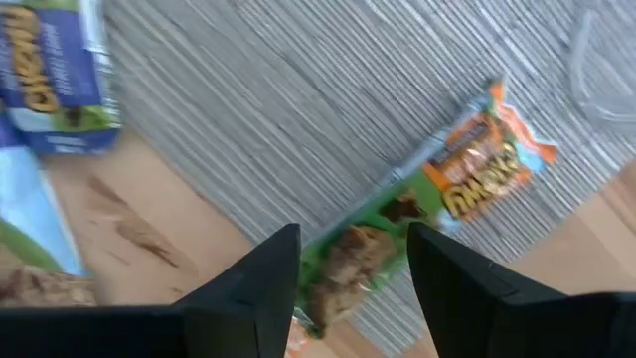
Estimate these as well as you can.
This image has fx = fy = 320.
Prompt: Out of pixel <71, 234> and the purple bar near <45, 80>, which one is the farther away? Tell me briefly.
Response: Farther: pixel <71, 234>

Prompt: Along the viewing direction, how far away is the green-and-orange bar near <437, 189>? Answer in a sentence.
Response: The camera is 117 mm from the green-and-orange bar near <437, 189>.

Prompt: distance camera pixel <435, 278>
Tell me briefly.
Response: About 81 mm from the camera.

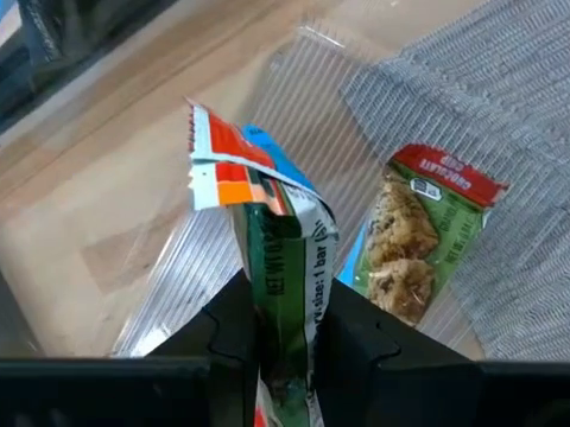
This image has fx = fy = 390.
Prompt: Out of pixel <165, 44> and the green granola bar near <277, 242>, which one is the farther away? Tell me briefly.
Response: Farther: pixel <165, 44>

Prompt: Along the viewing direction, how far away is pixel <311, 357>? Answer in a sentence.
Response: The camera is 79 mm from pixel <311, 357>.

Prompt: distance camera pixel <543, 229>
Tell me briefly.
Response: About 145 mm from the camera.

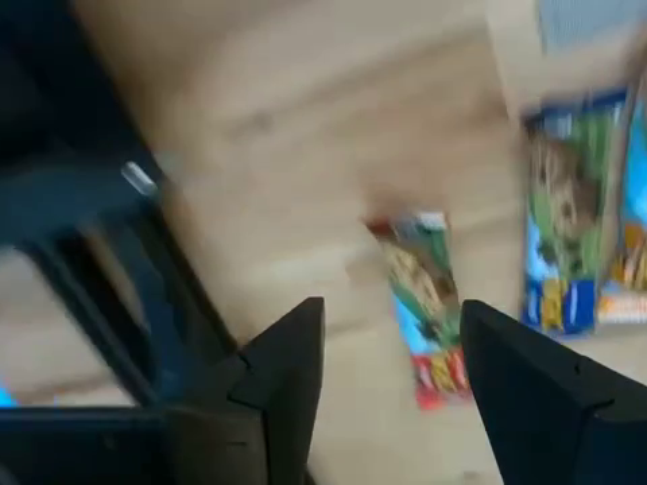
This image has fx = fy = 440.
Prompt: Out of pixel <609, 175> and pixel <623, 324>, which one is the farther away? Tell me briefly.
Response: Farther: pixel <623, 324>

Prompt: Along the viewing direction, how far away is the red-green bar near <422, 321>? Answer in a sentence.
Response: The camera is 223 mm from the red-green bar near <422, 321>.

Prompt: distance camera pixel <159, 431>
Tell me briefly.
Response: About 35 mm from the camera.

